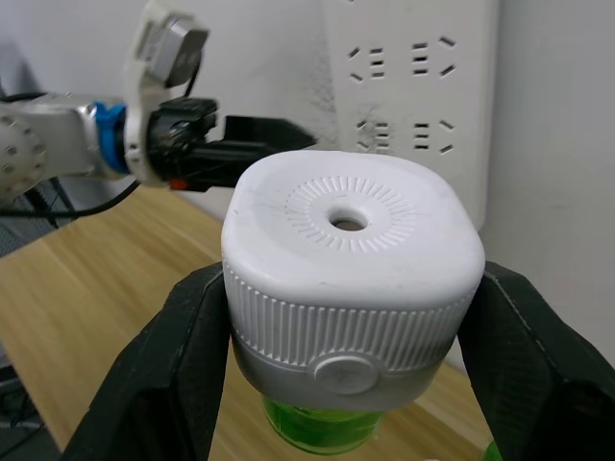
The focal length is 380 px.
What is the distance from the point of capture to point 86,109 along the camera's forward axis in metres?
0.249

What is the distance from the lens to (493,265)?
0.088 metres

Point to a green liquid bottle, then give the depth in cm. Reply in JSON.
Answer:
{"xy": [322, 430], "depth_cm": 10.0}

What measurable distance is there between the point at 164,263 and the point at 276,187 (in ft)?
1.587

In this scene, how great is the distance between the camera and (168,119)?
236mm

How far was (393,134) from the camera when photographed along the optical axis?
0.229m

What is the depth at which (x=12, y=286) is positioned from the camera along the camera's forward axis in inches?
20.53

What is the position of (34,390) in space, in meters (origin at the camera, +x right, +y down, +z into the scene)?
(-0.301, 0.177, 0.406)

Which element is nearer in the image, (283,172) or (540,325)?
(540,325)

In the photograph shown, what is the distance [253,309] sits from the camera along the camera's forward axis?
7.4cm

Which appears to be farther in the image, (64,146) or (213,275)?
(64,146)

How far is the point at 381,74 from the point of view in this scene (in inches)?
8.32

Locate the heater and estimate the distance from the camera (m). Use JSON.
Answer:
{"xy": [351, 241], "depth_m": 0.078}

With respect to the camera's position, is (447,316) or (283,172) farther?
(283,172)

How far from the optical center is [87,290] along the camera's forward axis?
50.8cm

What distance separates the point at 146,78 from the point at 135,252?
389mm

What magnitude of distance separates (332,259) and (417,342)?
0.078 feet

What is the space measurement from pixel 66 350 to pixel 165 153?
33.8cm

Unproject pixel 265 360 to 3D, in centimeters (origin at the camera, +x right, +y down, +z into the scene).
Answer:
(-0.9, 2.8, 7.9)
